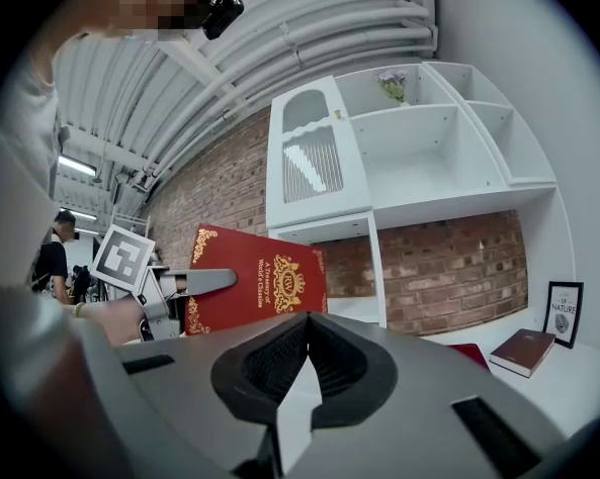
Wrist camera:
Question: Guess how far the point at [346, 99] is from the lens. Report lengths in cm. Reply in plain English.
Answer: Looking through the camera, the point at [346, 99] is about 54 cm away.

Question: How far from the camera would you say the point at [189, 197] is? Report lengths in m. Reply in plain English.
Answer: The depth of the point at [189, 197] is 1.39 m.

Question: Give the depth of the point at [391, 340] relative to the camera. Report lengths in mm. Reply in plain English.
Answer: The point at [391, 340] appears at a camera distance of 62 mm.

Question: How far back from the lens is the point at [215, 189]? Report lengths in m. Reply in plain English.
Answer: From the viewpoint of this photo, the point at [215, 189] is 1.18 m away.

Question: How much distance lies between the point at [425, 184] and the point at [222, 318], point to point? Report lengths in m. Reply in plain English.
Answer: Straight-line distance, the point at [425, 184] to the point at [222, 318]: 0.76 m.

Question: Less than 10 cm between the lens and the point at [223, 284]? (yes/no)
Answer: No.

